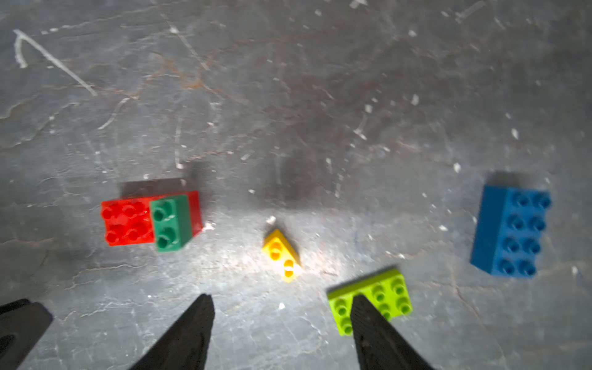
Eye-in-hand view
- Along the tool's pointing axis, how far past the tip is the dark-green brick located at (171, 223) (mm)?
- The forward distance from the fingertips along the gripper's pointing direction to the dark-green brick located at (171, 223) is 45 millimetres.
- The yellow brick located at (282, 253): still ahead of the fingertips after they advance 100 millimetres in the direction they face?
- No.
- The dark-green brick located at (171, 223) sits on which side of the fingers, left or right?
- With the gripper as reference, the dark-green brick located at (171, 223) sits to the left.
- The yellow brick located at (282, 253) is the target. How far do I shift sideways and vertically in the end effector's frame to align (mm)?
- The in-plane displacement from the gripper axis to the yellow brick located at (282, 253) amounts to 4 millimetres left and 22 millimetres down.
